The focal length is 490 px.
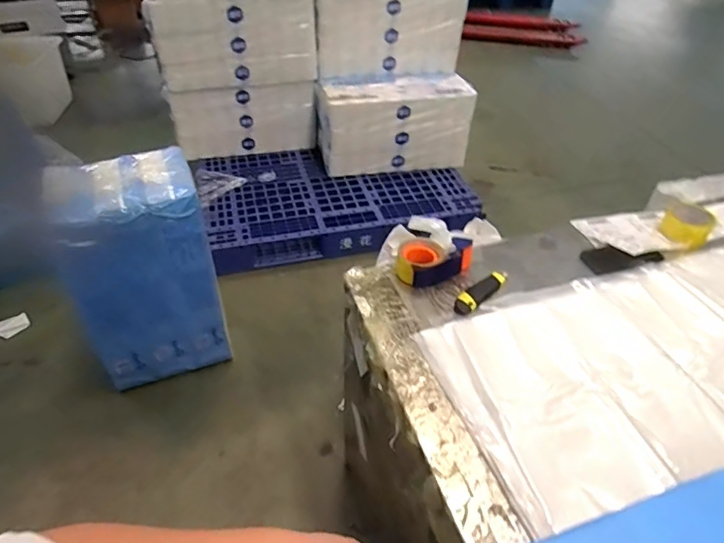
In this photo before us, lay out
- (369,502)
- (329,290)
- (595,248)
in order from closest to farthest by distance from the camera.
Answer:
(595,248)
(369,502)
(329,290)

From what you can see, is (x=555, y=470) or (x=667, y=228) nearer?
(x=555, y=470)

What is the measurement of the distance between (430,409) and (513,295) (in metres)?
0.32

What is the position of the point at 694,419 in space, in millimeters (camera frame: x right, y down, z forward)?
(511, 228, 760)

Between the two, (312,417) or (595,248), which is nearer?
(595,248)

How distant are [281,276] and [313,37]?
1.21 m

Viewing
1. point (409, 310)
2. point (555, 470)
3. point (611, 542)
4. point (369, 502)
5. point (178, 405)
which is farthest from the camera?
point (178, 405)

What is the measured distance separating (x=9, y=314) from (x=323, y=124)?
1649 millimetres

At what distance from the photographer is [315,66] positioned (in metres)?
2.53

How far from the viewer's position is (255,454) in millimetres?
1570

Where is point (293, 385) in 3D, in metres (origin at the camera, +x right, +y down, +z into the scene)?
(-0.258, 0.428, 1.860)

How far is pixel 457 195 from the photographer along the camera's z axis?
2478 millimetres

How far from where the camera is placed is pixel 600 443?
711 millimetres

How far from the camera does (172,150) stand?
1564 mm

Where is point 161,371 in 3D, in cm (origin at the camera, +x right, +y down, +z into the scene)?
(-69.0, 34.4, 170.2)

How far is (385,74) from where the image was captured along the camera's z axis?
8.425ft

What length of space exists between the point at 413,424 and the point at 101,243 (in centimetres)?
106.2

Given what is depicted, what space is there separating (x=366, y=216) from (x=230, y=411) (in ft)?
3.51

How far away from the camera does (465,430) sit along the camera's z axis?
75.9cm

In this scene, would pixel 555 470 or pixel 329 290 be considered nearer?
pixel 555 470

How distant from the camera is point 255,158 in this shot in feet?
8.92

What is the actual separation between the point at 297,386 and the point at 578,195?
6.152 ft

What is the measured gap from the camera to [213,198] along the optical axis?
2410 mm
